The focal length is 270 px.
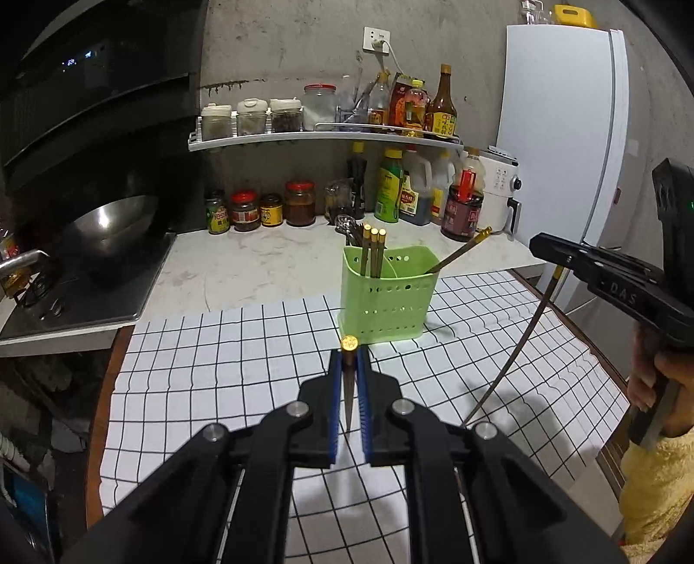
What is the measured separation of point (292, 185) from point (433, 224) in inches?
19.40

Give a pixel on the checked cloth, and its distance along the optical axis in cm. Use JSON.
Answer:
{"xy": [243, 347], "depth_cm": 39.6}

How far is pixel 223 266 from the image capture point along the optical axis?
59.5 centimetres

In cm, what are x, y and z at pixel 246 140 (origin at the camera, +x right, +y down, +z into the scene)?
(-24.2, -36.9, 54.1)

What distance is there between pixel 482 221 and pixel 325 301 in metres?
0.664

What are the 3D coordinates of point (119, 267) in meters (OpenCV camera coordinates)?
(-0.571, -0.064, 0.488)

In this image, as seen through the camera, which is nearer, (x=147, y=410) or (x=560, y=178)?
(x=147, y=410)

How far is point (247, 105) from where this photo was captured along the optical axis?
50.3 cm

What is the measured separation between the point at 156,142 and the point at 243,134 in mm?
278

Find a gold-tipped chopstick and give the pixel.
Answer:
(348, 382)

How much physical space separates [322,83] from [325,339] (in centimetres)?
71.3

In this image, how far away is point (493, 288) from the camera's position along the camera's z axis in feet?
1.899

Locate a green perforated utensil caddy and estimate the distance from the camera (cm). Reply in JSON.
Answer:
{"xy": [387, 294], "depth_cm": 37.2}

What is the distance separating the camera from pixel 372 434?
0.072m

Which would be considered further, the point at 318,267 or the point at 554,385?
the point at 318,267

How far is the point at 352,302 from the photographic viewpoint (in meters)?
0.380

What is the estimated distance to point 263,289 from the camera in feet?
1.746

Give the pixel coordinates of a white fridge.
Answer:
(564, 152)

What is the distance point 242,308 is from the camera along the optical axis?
1.560 ft

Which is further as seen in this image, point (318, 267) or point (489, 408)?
point (318, 267)

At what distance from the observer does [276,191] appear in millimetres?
771
